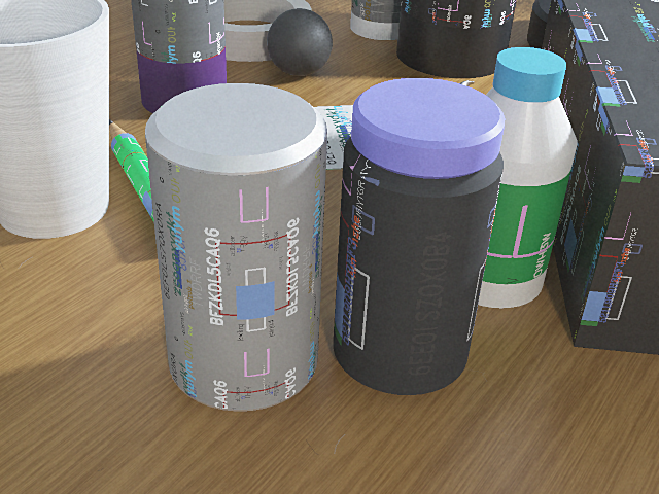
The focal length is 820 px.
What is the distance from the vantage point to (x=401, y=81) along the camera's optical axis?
322 millimetres

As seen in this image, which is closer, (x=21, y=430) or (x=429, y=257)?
(x=429, y=257)

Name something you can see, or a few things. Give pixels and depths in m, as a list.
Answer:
- can [239,240]: 0.290 m
- ball [299,42]: 0.590 m
- jar [414,232]: 0.300 m
- bottle [527,174]: 0.364 m

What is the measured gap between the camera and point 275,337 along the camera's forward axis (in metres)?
0.322

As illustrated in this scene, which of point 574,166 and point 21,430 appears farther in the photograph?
point 574,166

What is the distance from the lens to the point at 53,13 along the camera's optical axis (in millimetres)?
439

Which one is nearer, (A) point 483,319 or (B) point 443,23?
(A) point 483,319

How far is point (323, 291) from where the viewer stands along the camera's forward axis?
0.413 meters

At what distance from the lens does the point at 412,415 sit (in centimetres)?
34.8

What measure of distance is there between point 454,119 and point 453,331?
8.9cm

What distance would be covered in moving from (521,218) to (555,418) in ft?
0.297

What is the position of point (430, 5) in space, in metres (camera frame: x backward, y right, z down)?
(-0.607, 0.075, -0.178)

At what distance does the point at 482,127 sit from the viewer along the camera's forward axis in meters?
0.293

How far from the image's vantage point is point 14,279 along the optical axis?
412 mm

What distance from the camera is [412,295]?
1.041ft

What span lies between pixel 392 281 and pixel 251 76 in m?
0.346

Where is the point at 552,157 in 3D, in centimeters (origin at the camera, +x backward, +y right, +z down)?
(-36.2, 9.8, -3.9)
